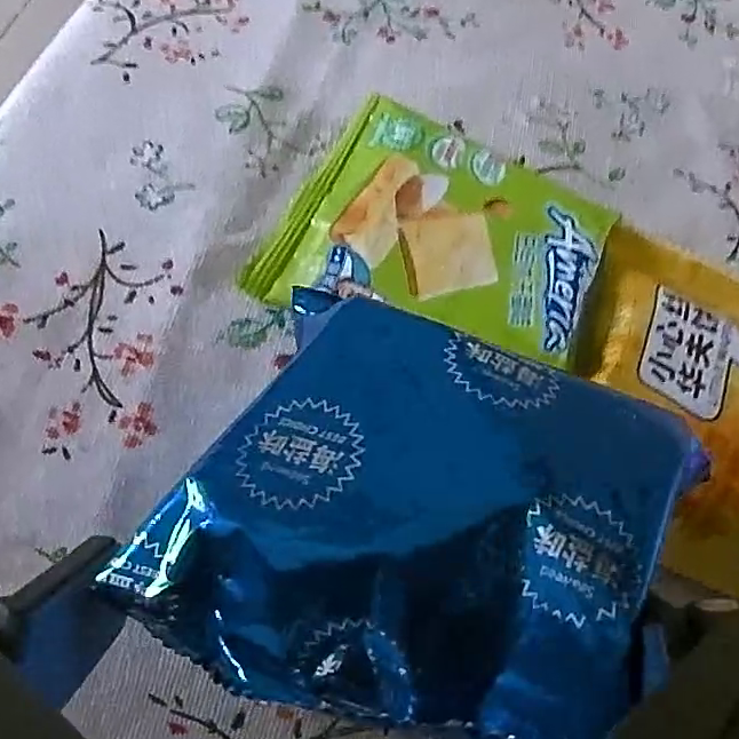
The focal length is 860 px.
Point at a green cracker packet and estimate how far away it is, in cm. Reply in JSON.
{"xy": [420, 216], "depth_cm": 20.4}
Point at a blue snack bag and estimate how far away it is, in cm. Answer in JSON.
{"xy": [459, 563], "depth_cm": 11.6}
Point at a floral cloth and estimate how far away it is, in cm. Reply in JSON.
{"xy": [52, 351], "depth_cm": 18.8}
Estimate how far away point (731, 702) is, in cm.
7.4
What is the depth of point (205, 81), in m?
0.231
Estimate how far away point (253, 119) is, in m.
0.227
